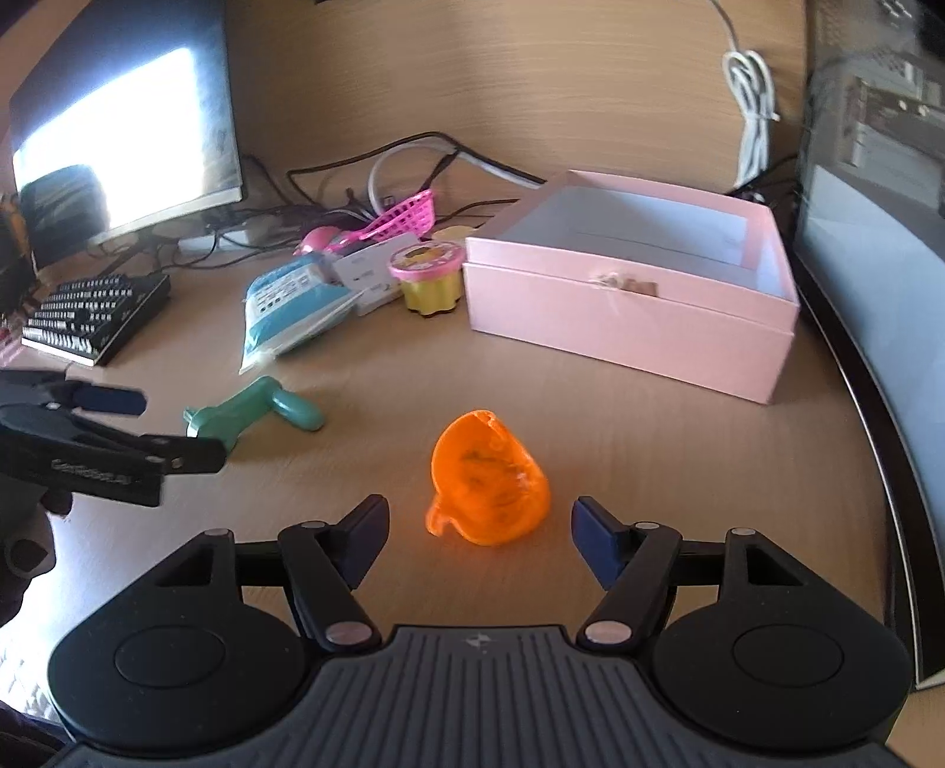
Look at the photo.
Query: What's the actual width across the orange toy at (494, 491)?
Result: Looks like 0.048 metres.
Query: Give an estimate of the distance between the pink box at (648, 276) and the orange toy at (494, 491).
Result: Around 0.138 metres, point to point.
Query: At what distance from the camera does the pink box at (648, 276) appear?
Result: About 0.214 metres.
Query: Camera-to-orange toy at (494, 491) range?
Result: About 0.176 metres.
